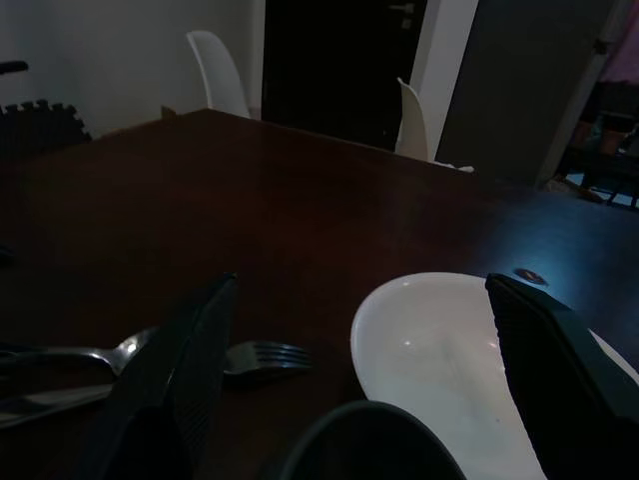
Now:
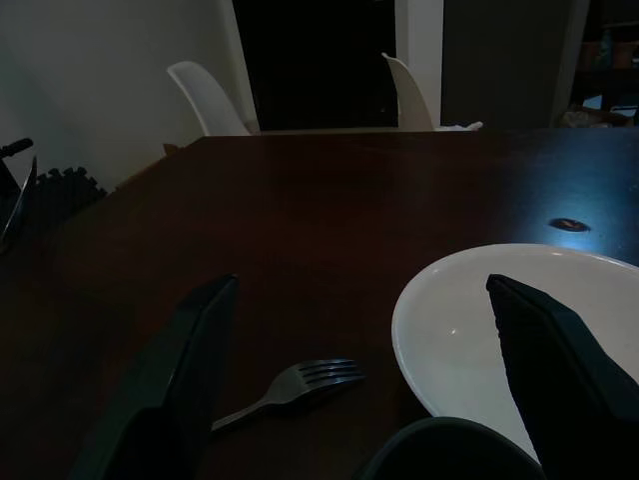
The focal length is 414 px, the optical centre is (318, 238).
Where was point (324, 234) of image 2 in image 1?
[306, 228]
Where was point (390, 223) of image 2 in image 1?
[370, 234]
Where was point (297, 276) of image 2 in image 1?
[271, 260]
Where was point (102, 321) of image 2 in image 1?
[69, 256]
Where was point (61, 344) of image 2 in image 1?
[22, 267]
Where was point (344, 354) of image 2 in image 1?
[301, 341]
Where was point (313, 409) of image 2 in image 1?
[260, 382]
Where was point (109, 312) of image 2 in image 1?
[78, 249]
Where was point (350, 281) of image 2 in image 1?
[321, 277]
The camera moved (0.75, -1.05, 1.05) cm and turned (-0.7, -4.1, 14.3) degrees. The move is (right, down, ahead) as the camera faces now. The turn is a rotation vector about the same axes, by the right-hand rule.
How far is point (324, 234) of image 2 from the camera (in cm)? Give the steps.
In image 1: (306, 228)
Lens distortion: small
Corrected for the turn = (306, 228) rotated by (0.7, 4.1, -14.3) degrees = (333, 223)
Shift in y = 223 − 234 = -11 px
Pixels from centre = 223 − 238 = -15 px
Depth = (focal length × move down − pixels from centre × move ahead) / shift = (414 × (-1.05) − (-15) × 1.05) / (-11) = (-434.7 − (-15.75)) / (-11) = -418.95 / (-11) = 38.1 cm
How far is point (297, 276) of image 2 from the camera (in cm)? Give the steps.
In image 1: (271, 260)
Lens distortion: small
Corrected for the turn = (271, 260) rotated by (0.7, 4.1, -14.3) degrees = (307, 262)
Shift in y = 262 − 276 = -14 px
Pixels from centre = 262 − 238 = 24 px
Depth = (focal length × move down − pixels from centre × move ahead) / shift = (414 × (-1.05) − 24 × 1.05) / (-14) = (-434.7 − 25.2) / (-14) = -459.9 / (-14) = 32.9 cm
